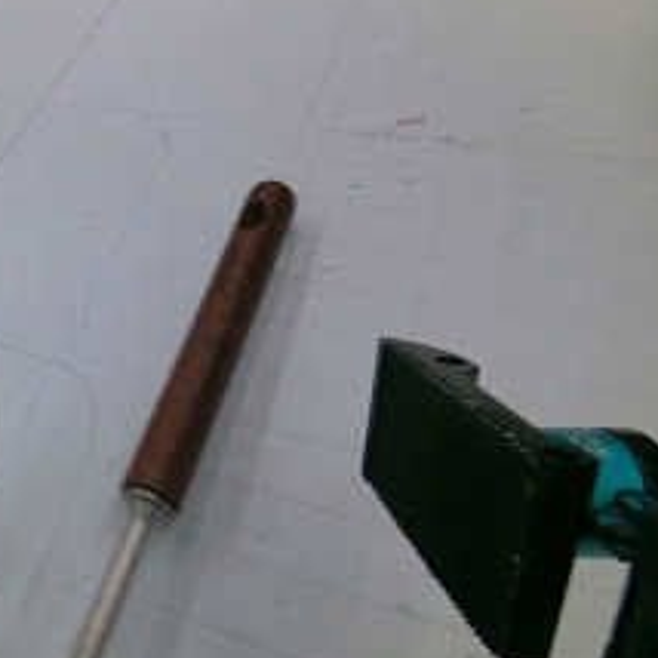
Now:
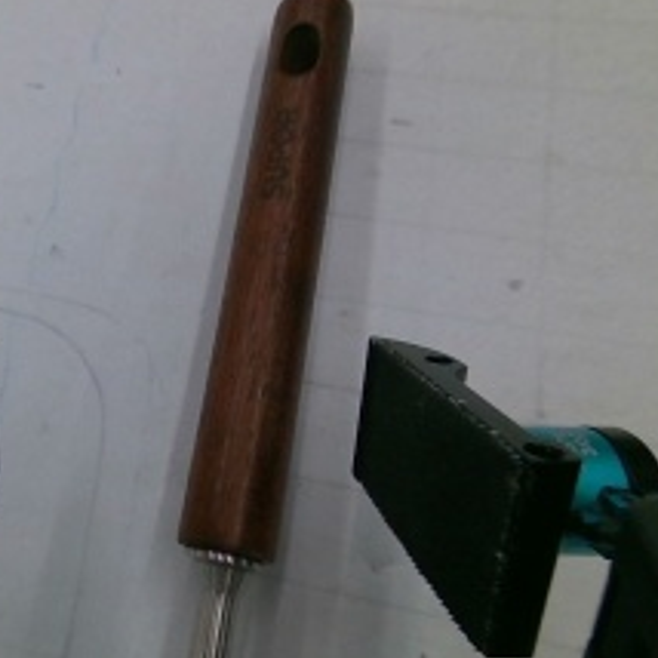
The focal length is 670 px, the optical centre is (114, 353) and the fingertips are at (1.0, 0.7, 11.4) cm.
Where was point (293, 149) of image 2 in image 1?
[236, 269]
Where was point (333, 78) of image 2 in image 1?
[275, 234]
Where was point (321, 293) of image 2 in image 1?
[248, 363]
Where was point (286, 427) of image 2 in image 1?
[202, 427]
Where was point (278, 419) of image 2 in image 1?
[196, 419]
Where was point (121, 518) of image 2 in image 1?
[94, 491]
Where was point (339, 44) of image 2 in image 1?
[282, 215]
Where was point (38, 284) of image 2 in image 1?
[70, 345]
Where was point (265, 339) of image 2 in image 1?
[197, 373]
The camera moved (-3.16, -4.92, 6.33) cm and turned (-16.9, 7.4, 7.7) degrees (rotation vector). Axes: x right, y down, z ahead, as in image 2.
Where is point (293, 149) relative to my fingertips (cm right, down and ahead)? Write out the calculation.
Match in image 1: (236, 269)
Lens distortion: small
Corrected for the turn = (236, 269) rotated by (16.9, -7.4, -7.7) degrees = (127, 46)
Disparity in x = 127 - 293 = -166 px
Pixels from centre = 127 - 114 = 13 px
Depth = (focal length * move right - pixels from centre * move ahead) / disparity = (670 * (-3.16) - 13 * 6.33) / (-166) = (-2117.2 - 82.29) / (-166) = -2199.49 / (-166) = 13.2 cm
Right of the camera = (x - centre x) * depth / focal length = (293 - 114) * 13.2 / 670 = 3.5 cm
Down from the camera = (y - centre y) * depth / focal length = (149 - 353) * 13.2 / 670 = -4.0 cm
Offset = (right, down, depth) - fingertips = (3.5, -4.0, 13.2) - (1.0, 0.7, 11.4) = (2.5, -4.7, 1.8) cm
Between the fingers? no
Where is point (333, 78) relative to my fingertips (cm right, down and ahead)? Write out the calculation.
Match in image 1: (275, 234)
Lens distortion: small
Corrected for the turn = (275, 234) rotated by (16.9, -7.4, -7.7) degrees = (165, 0)
Disparity in x = 165 - 333 = -168 px
Pixels from centre = 165 - 114 = 51 px
Depth = (focal length * move right - pixels from centre * move ahead) / disparity = (670 * (-3.16) - 51 * 6.33) / (-168) = (-2117.2 - 322.83) / (-168) = -2440.03 / (-168) = 14.5 cm
Right of the camera = (x - centre x) * depth / focal length = (333 - 114) * 14.5 / 670 = 4.7 cm
Down from the camera = (y - centre y) * depth / focal length = (78 - 353) * 14.5 / 670 = -6.0 cm
Offset = (right, down, depth) - fingertips = (4.7, -6.0, 14.5) - (1.0, 0.7, 11.4) = (3.7, -6.7, 3.1) cm
Between the fingers? no
